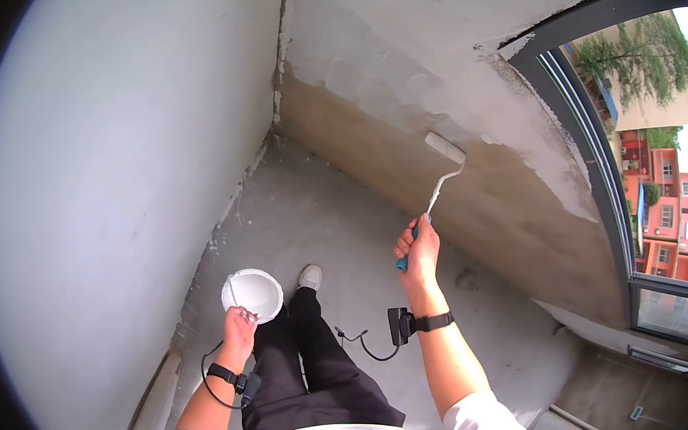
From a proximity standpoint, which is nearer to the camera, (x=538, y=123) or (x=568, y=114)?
(x=568, y=114)

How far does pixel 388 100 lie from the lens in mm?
486

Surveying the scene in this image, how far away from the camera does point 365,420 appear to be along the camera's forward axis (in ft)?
1.413

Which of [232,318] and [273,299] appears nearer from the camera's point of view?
[232,318]

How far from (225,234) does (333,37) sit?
37.27 inches

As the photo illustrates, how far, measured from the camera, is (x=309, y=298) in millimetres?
1122

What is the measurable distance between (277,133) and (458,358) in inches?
42.00

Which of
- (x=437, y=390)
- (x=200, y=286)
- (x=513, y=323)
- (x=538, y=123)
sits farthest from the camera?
(x=513, y=323)

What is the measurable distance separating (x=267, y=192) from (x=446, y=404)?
3.386ft

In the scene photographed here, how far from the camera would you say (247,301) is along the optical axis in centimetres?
68.9

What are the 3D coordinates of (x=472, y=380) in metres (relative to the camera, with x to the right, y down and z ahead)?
(0.200, 0.268, 0.307)

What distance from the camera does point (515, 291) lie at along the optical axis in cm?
144.9

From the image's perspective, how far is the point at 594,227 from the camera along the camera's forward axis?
380 millimetres

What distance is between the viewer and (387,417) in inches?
17.09

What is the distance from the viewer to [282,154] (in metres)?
1.106

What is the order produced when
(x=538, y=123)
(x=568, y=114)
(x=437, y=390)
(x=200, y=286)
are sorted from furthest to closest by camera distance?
(x=200, y=286) → (x=437, y=390) → (x=538, y=123) → (x=568, y=114)

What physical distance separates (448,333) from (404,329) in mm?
77

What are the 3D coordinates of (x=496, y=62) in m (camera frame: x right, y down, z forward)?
(0.198, -0.203, 0.249)

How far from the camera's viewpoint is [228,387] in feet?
1.167

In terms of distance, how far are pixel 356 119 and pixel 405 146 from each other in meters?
0.147

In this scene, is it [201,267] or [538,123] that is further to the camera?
[201,267]

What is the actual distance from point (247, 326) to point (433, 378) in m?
0.419

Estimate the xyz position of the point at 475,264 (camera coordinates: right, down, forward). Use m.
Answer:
(0.869, 0.338, 1.522)
